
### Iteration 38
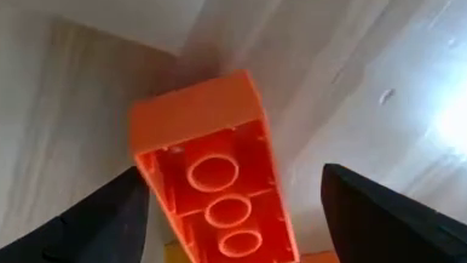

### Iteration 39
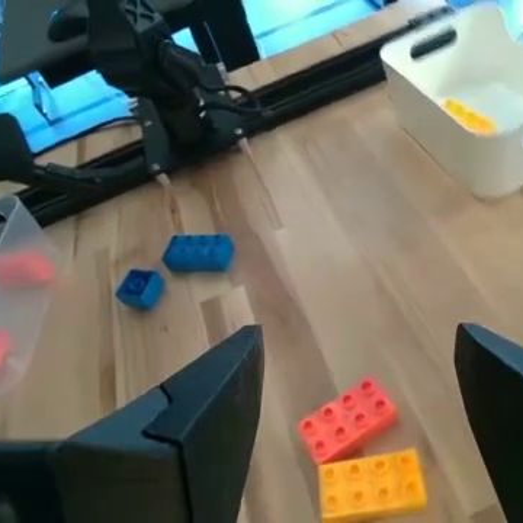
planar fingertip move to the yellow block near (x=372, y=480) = right 2 cm, down 17 cm

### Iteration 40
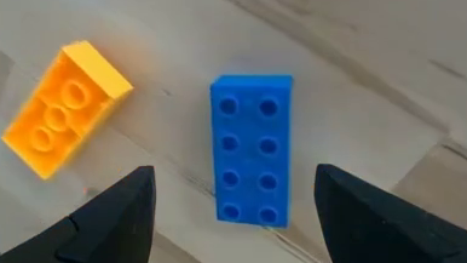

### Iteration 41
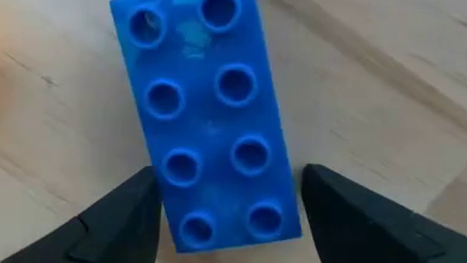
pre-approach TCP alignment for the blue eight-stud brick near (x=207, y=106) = left 1 cm, up 3 cm

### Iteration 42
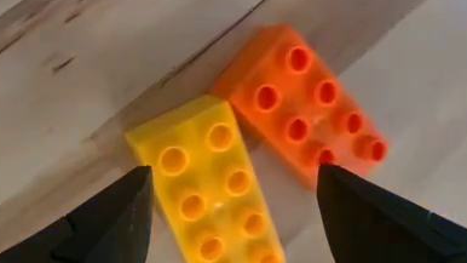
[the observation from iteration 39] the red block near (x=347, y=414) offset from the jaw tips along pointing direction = 17 cm

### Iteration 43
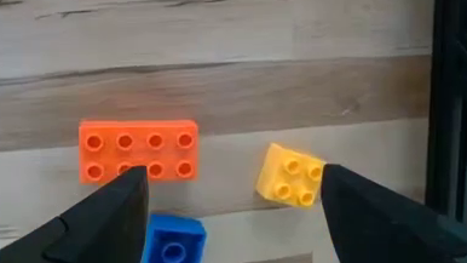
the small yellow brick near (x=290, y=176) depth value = 24 cm
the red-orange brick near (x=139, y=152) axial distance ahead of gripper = 10 cm
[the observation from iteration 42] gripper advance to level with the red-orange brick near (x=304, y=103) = 3 cm
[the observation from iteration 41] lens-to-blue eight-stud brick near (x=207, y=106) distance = 9 cm
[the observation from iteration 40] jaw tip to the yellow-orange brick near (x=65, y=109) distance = 10 cm
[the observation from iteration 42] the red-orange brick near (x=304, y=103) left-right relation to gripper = right
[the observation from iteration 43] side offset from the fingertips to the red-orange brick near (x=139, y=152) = left 4 cm
